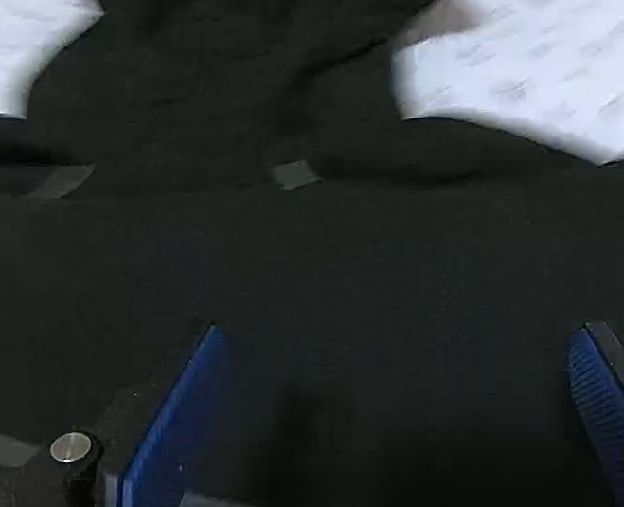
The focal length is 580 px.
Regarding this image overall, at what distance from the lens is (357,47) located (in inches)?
10.85

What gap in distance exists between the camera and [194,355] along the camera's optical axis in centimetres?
10.0

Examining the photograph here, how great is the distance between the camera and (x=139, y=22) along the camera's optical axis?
317mm

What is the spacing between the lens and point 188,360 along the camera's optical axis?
0.324 feet

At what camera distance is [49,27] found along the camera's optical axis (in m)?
0.332

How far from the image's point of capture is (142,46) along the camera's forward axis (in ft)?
1.003

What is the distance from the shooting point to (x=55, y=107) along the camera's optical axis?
11.20 inches

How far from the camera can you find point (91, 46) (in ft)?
1.021

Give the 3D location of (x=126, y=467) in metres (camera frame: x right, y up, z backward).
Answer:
(-0.026, -0.030, -0.075)

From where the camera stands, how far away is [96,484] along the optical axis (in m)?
0.073
